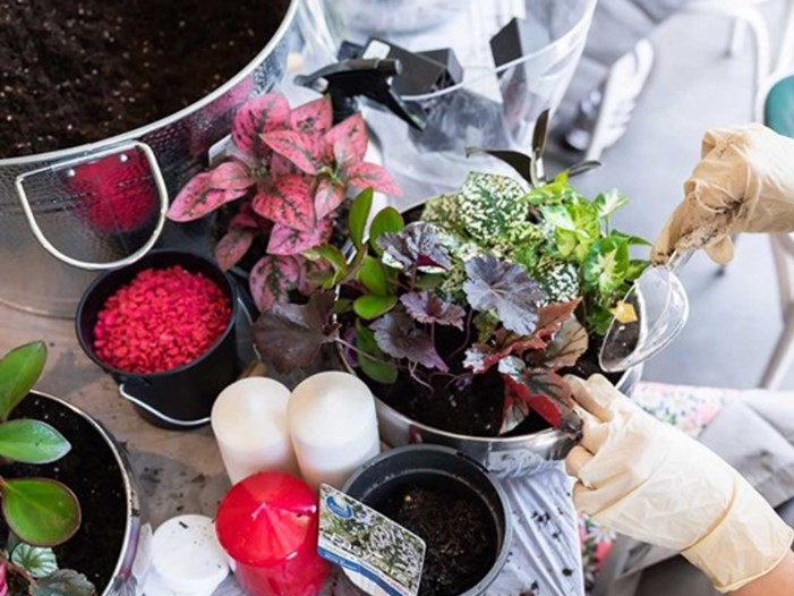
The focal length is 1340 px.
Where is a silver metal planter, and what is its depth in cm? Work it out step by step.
Location: (489, 448)
Edges: (383, 439), (632, 391)
Span in pixels = √((632 - 383)² + (439 - 391)²) = 254 px
Physical span ≈ 20.0 cm
Distance from the camera = focal length · physical span / span in pixels = 1340 · 20.0 / 254 = 105.5 cm
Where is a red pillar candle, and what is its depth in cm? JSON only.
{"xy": [273, 538], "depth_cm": 97.7}
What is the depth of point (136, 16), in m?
1.27
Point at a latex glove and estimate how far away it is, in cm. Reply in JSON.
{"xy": [774, 192], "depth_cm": 116.3}
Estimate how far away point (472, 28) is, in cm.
141.5
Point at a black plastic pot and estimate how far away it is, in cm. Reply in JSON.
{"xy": [437, 475], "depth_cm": 102.4}
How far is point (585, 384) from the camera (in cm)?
106.8
